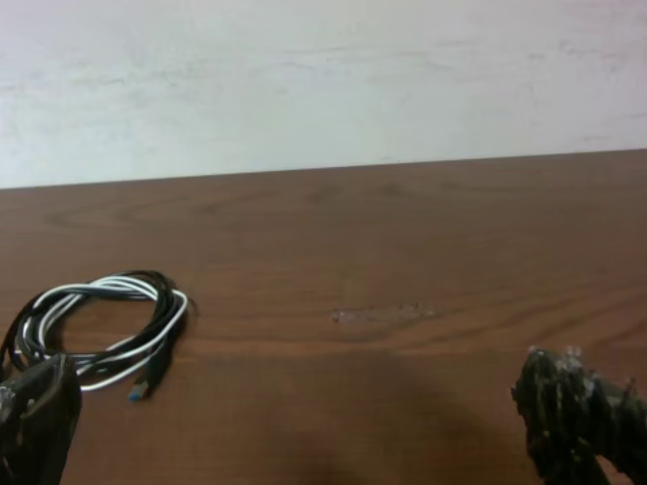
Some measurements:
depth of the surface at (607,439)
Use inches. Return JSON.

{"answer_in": 2.8}

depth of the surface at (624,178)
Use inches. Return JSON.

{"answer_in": 21.3}

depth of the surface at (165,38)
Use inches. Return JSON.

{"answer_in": 20.5}

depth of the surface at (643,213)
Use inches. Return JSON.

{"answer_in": 18.7}

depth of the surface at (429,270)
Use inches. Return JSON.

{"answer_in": 16.0}

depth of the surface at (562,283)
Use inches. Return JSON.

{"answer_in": 15.1}

